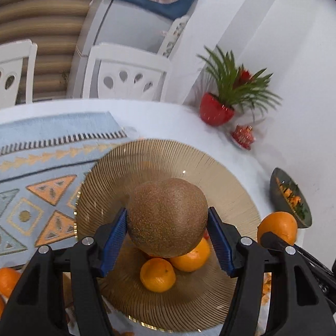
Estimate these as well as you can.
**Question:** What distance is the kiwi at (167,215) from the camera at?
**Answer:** 8.7 centimetres

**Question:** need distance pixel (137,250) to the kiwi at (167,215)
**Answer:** 14.1 centimetres

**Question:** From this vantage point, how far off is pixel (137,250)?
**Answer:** 19.2 centimetres

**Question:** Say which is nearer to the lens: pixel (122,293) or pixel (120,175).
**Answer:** pixel (122,293)

